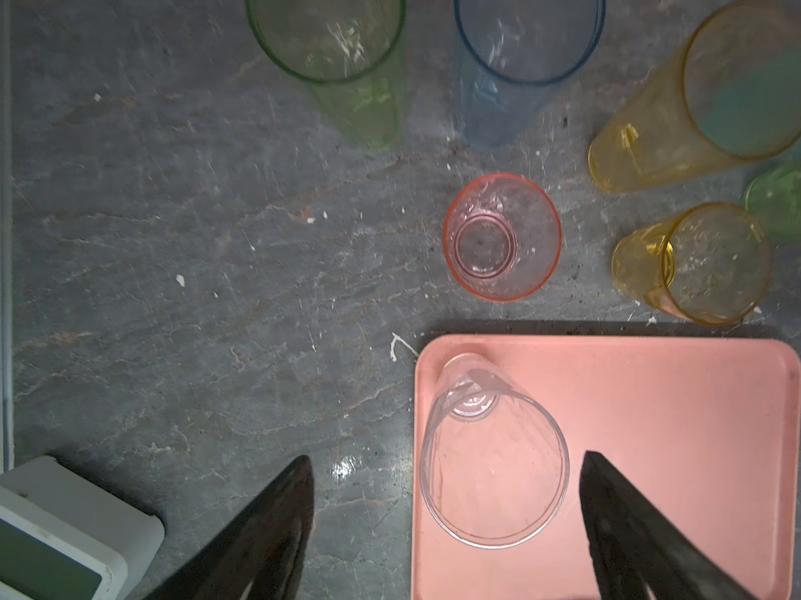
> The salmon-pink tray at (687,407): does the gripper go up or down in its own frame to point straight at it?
Down.
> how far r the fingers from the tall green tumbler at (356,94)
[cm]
19.0cm.
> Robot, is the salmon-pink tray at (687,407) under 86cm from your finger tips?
Yes.
